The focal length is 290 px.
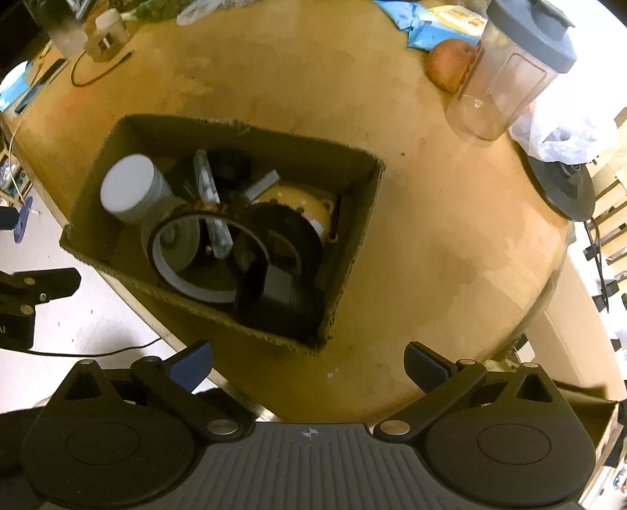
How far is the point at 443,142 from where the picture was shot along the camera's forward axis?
0.279 m

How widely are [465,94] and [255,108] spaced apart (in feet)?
0.746

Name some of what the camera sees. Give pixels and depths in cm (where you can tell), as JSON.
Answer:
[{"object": "silvery bar", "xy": [206, 181], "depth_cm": 21.2}, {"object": "white-lidded jar", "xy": [131, 188], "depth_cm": 19.1}, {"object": "grey lid", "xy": [532, 34]}, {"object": "black ring", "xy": [301, 239]}, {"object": "open cardboard box", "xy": [345, 251]}, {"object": "apple", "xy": [450, 63], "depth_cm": 25.2}]

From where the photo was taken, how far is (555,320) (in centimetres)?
34.9

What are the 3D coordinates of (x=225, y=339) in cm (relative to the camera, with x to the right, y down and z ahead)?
(-7.0, 5.6, 23.5)

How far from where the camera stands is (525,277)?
249 mm

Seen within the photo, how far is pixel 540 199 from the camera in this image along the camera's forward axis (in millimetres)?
268

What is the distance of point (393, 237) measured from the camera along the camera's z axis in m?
0.255

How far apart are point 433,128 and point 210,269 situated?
0.279 meters

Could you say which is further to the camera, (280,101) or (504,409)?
(280,101)

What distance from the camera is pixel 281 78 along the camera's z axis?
0.968 feet

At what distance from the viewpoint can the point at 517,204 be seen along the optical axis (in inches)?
10.47

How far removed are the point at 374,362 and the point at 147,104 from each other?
394mm

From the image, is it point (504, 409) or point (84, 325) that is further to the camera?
point (84, 325)

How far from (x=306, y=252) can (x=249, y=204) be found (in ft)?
0.173

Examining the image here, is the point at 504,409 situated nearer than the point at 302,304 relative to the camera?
Yes

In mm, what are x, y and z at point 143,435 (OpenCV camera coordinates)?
(-35, 34, 48)

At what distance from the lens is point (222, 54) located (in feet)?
1.009
